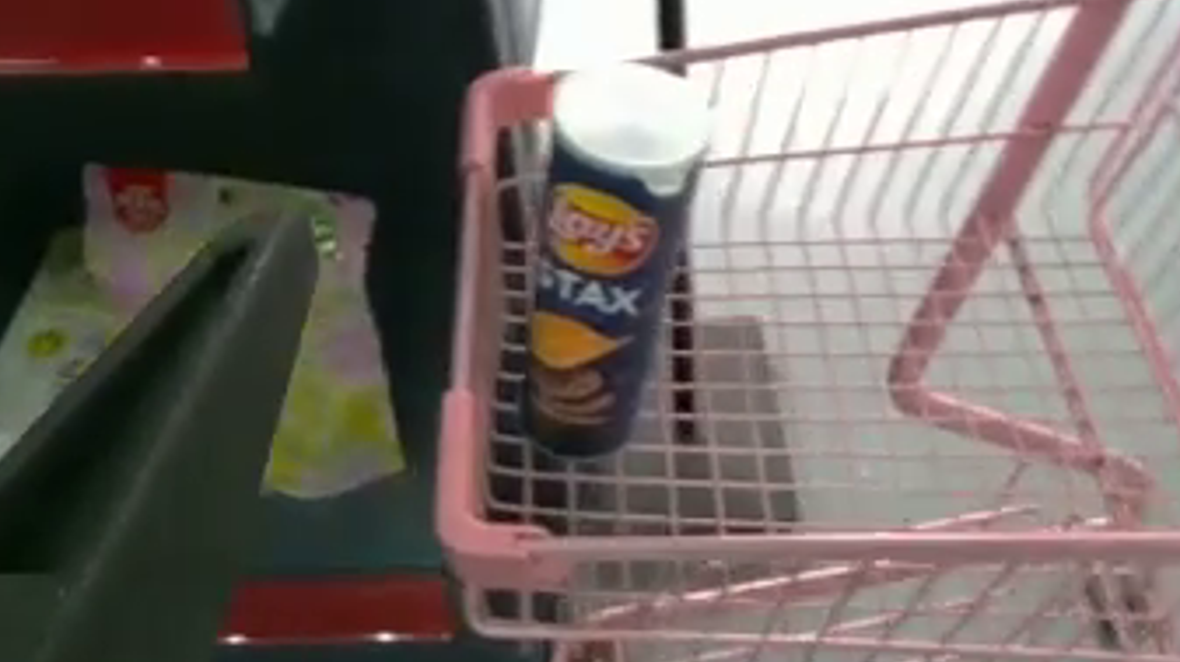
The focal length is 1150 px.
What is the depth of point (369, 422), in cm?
67.8
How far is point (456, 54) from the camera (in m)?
0.76
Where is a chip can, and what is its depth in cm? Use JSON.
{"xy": [632, 120], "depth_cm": 47.3}
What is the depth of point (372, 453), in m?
0.70
